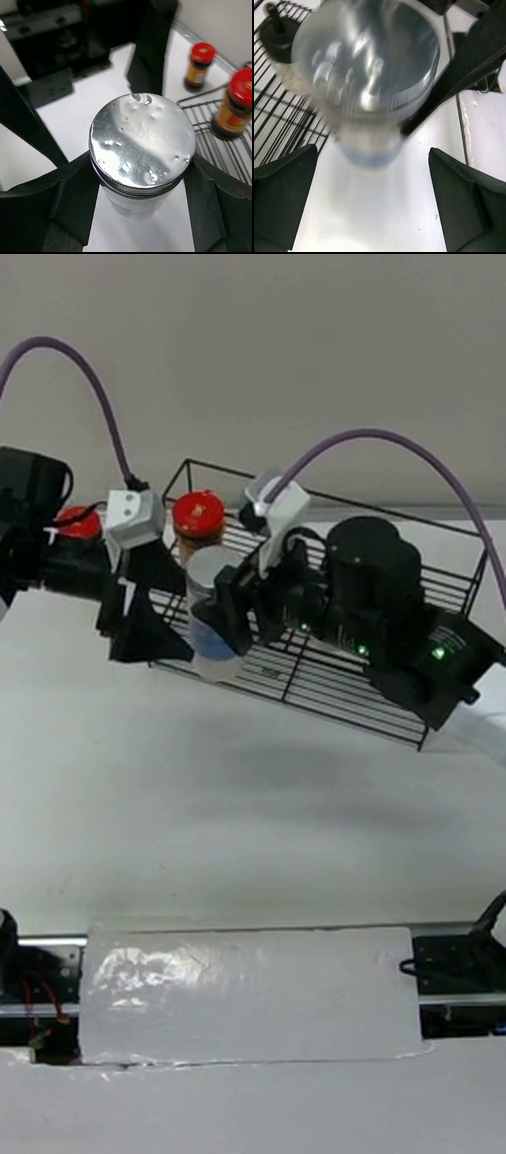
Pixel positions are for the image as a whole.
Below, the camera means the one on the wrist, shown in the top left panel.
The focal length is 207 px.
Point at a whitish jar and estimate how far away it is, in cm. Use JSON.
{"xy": [141, 139], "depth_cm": 10.6}
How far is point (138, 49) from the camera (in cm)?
16.8
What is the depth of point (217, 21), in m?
0.642
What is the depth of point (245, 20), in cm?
56.1
